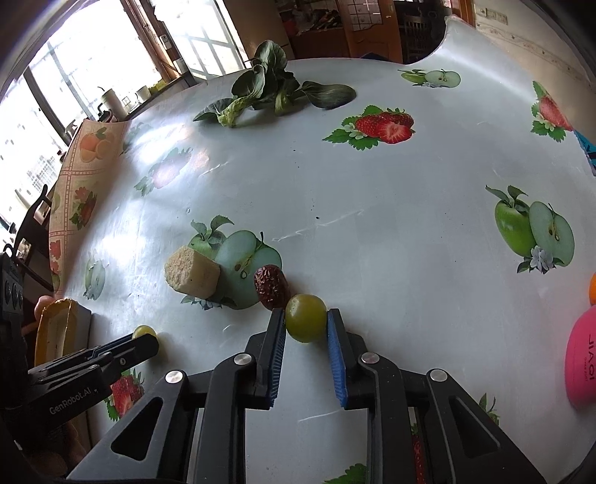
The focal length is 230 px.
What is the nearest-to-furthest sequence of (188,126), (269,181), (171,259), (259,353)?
(259,353) < (171,259) < (269,181) < (188,126)

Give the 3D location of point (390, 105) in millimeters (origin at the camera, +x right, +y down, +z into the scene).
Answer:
(96, -169, 202)

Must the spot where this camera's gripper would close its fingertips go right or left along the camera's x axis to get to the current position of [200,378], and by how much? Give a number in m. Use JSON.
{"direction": "left", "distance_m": 0.040}

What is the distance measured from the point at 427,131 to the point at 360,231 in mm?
132

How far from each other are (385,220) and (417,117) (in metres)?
0.140

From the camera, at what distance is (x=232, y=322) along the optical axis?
0.149 metres

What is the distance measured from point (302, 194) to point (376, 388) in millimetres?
149

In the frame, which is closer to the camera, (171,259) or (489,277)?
(489,277)

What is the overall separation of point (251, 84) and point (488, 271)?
0.337m

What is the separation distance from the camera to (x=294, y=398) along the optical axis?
11.2 cm

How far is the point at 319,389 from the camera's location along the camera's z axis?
0.111 meters

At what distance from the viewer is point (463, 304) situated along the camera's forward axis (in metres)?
0.108

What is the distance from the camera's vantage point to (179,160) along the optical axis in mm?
238

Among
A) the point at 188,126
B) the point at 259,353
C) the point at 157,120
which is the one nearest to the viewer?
the point at 259,353

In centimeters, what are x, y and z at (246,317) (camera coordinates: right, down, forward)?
(-3.9, 4.1, 14.9)

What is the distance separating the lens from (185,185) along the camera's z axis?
0.217 metres

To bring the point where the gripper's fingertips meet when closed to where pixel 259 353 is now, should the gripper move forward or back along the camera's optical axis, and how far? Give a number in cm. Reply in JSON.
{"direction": "back", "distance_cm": 4.3}

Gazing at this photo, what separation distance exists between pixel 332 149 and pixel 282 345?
0.168m

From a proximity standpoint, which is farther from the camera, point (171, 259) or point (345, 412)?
point (171, 259)

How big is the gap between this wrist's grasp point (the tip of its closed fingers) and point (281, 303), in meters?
0.018

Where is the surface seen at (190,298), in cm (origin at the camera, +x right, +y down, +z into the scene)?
(-9.2, 3.4, 16.7)

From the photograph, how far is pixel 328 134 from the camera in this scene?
0.657 ft

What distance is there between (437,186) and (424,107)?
0.124 metres

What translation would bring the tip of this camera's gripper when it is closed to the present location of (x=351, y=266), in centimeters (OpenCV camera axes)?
(2.9, -3.0, 1.3)

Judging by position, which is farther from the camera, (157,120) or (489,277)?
(157,120)

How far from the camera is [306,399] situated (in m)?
0.110

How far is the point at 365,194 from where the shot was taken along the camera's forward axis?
6.38 inches
